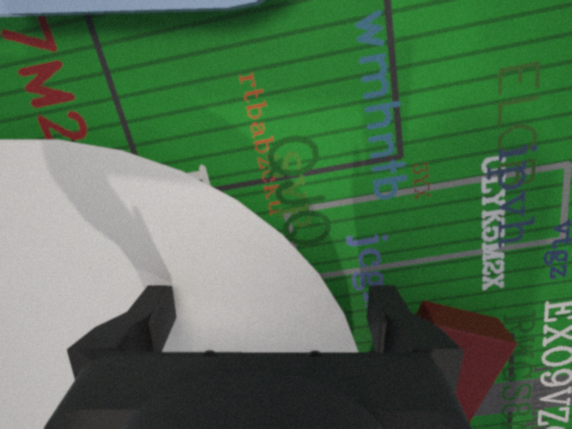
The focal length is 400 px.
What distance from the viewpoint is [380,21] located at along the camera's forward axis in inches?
5.58

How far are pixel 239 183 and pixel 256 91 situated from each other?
38 mm

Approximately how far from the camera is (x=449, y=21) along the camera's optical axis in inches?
5.55

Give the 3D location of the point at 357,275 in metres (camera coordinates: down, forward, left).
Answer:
(0.028, 0.182, -0.033)

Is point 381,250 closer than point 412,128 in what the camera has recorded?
No

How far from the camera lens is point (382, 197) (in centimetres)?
16.7

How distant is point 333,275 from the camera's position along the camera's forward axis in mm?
182

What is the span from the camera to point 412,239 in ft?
0.570

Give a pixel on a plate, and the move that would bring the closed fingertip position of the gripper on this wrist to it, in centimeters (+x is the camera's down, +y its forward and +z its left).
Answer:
(129,242), offset (-2.7, -1.1, 5.9)

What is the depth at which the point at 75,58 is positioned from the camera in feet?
0.488

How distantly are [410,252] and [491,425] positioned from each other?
118 mm

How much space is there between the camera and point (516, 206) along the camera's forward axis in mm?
167

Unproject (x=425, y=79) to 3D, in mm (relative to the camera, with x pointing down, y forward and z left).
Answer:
(-50, 149, -52)

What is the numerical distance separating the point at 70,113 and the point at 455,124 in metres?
0.150

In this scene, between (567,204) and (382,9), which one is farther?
(567,204)

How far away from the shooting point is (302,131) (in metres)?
0.157
